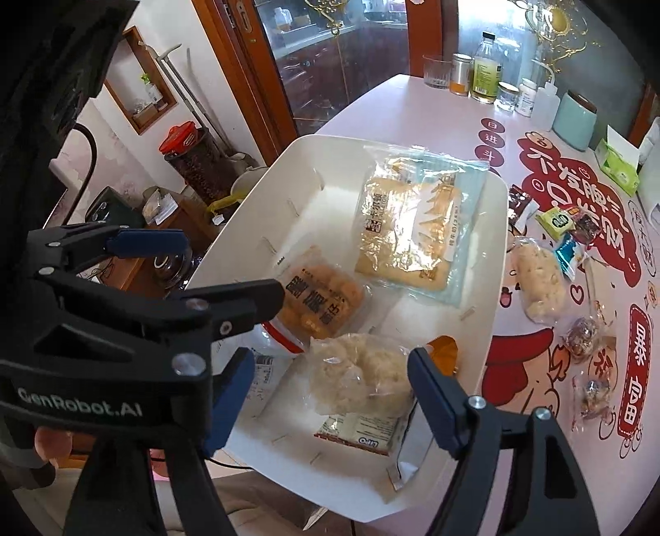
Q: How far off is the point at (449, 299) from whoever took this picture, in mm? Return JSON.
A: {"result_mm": 240}
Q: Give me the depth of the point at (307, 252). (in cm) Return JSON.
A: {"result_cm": 25.2}
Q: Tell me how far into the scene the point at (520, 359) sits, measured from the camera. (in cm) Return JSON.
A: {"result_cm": 20.4}
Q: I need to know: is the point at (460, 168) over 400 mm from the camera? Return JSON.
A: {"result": false}
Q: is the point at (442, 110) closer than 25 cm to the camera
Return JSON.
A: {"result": false}
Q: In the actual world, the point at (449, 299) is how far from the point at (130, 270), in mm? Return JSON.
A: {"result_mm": 1267}
